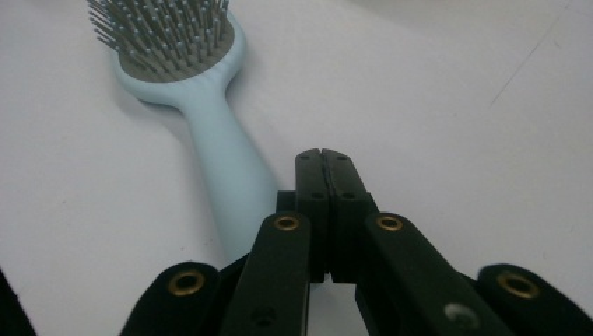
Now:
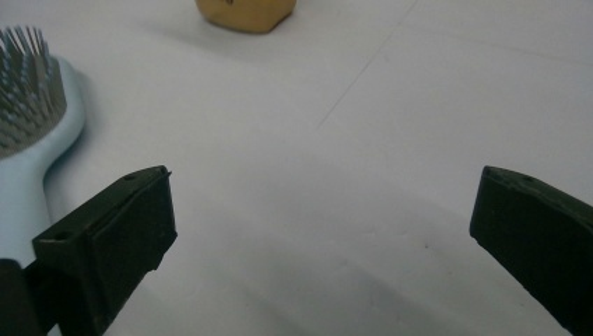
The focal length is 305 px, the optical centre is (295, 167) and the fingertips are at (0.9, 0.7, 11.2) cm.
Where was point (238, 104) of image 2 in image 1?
[398, 66]
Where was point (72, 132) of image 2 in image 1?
[242, 62]
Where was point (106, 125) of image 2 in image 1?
[261, 63]
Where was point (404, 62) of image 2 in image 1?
[578, 51]
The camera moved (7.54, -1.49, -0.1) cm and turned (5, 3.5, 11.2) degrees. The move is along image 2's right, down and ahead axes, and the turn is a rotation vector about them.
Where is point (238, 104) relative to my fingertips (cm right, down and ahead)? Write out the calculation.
Match in image 1: (398, 66)
Lens distortion: small
Without the rotation = (398, 66) rotated by (-5, -3.5, -11.2) degrees = (357, 81)
Disparity in x = 357 − 238 = 119 px
Pixels from centre = 357 − 295 = 62 px
Depth = (focal length × move right − pixels from centre × move ahead) / disparity = (305 × 7.54 − 62 × (-0.1)) / 119 = (2299.7 − (-6.2)) / 119 = 2305.9 / 119 = 19.4 cm
Right of the camera = (x − centre x) × depth / focal length = (238 − 295) × 19.4 / 305 = -3.6 cm
Down from the camera = (y − centre y) × depth / focal length = (104 − 167) × 19.4 / 305 = -4.0 cm
From the fingertips = (right, down, depth) − fingertips = (-3.6, -4.0, 19.4) − (0.9, 0.7, 11.2) = (-4.5, -4.7, 8.2) cm
Would closing now pinch that exact spot? no
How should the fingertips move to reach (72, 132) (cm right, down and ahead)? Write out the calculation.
Match in image 1: (242, 62)
Lens distortion: small
Without the rotation = (242, 62) rotated by (-5, -3.5, -11.2) degrees = (207, 103)
Disparity in x = 207 − 72 = 135 px
Pixels from centre = 207 − 295 = -88 px
Depth = (focal length × move right − pixels from centre × move ahead) / disparity = (305 × 7.54 − (-88) × (-0.1)) / 135 = (2299.7 − 8.8) / 135 = 2290.9 / 135 = 17.0 cm
Right of the camera ≈ -12.6 cm
Down from the camera ≈ -2.0 cm
From the fingertips = (right, down, depth) − fingertips = (-12.6, -2.0, 17.0) − (0.9, 0.7, 11.2) = (-13.5, -2.7, 5.8) cm
Would closing now pinch that exact spot? no
